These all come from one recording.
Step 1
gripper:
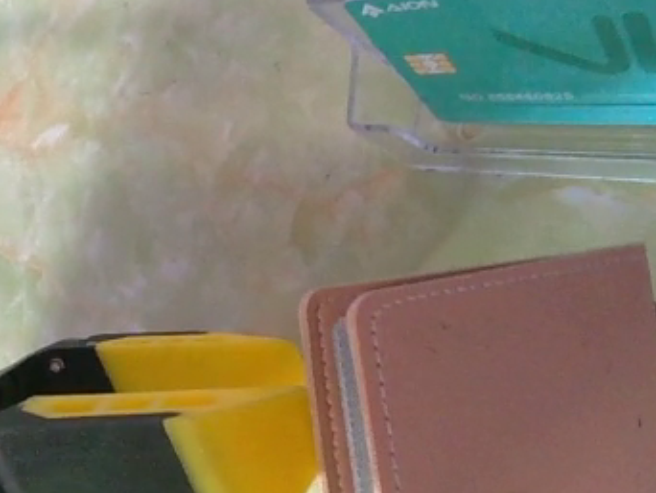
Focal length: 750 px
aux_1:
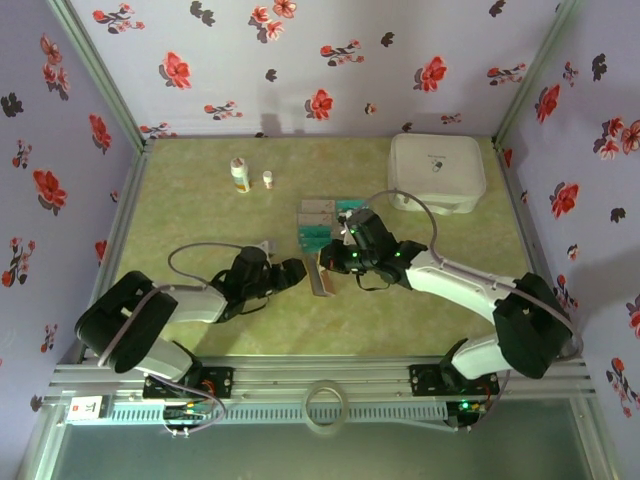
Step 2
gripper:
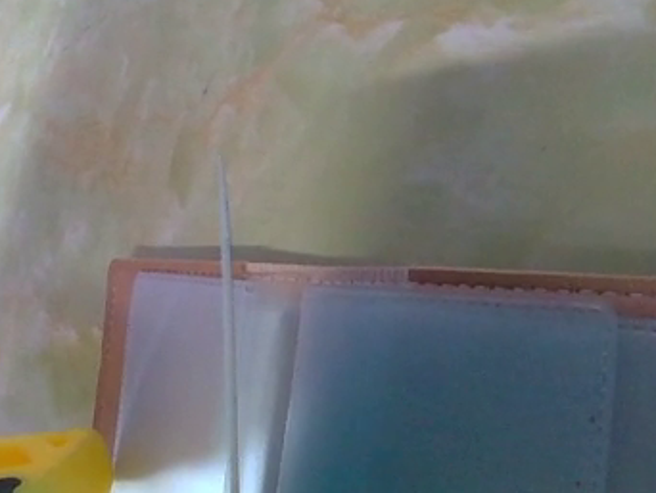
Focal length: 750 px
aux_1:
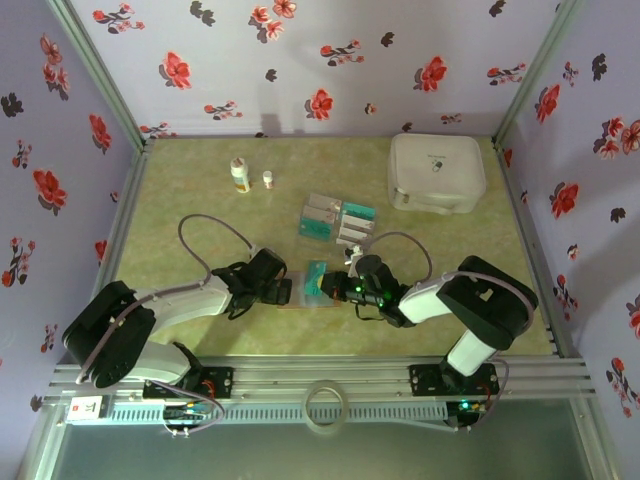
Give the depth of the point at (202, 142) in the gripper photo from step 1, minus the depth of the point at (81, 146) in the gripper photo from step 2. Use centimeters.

3.8 centimetres

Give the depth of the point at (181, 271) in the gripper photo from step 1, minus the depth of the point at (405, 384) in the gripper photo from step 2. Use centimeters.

16.0 centimetres

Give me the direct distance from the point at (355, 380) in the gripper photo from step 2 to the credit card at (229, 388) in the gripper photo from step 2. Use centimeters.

approximately 3.2 centimetres

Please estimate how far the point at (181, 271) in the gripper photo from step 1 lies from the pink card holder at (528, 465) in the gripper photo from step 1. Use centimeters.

approximately 17.1 centimetres

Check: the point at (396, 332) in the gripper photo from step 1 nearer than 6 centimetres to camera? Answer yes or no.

no

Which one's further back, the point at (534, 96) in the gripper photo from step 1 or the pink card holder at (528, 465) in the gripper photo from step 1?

the point at (534, 96) in the gripper photo from step 1

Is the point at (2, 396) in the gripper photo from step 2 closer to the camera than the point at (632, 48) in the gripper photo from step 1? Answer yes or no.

no

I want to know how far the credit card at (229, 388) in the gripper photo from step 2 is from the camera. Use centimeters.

approximately 14.2 centimetres

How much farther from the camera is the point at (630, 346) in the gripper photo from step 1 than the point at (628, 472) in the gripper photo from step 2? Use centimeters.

5.8 centimetres

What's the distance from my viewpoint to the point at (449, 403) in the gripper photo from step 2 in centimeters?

approximately 10.7 centimetres

